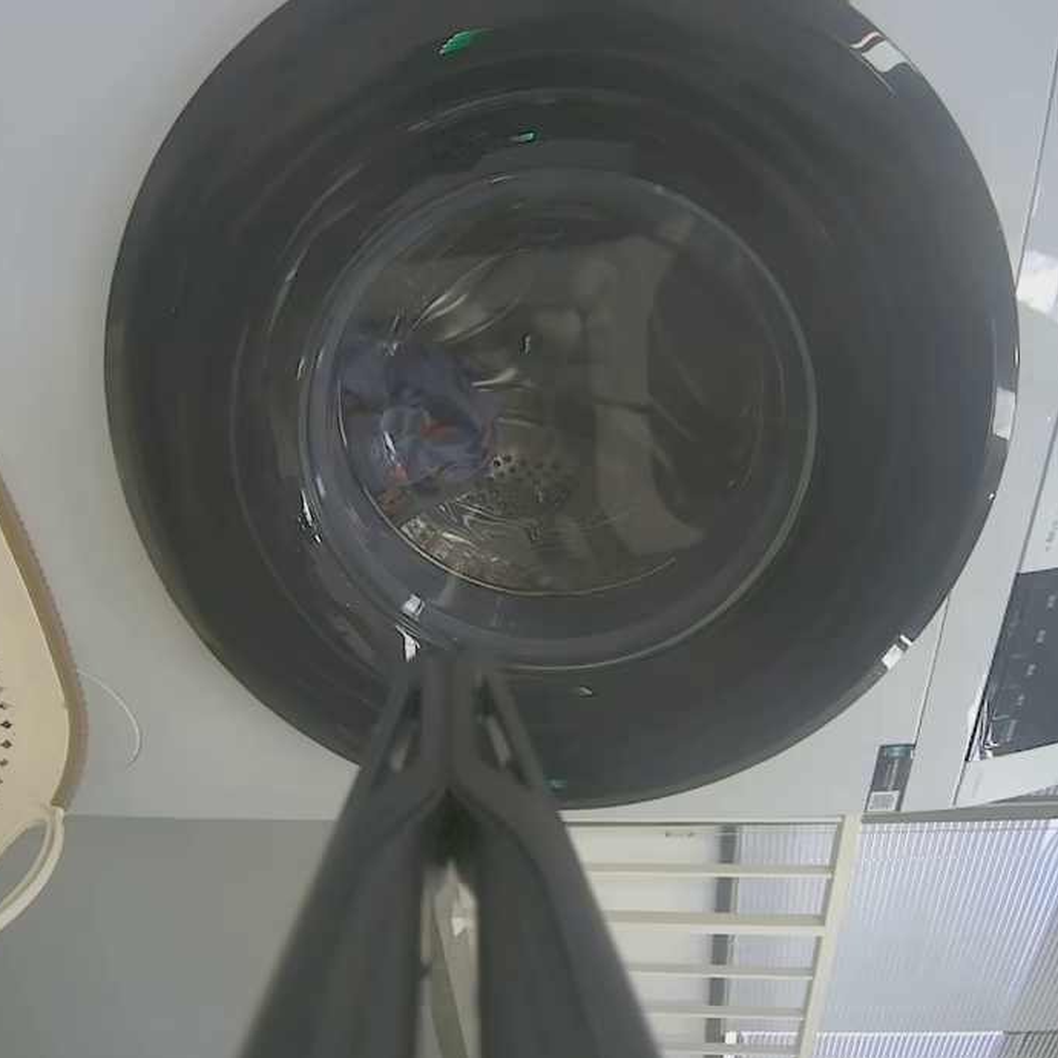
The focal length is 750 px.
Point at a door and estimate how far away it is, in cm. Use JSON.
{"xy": [913, 276], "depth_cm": 33.6}
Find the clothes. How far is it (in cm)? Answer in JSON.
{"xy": [417, 439], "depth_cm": 50.7}
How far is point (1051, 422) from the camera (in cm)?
38.7
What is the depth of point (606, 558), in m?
0.49
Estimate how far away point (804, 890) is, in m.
1.43
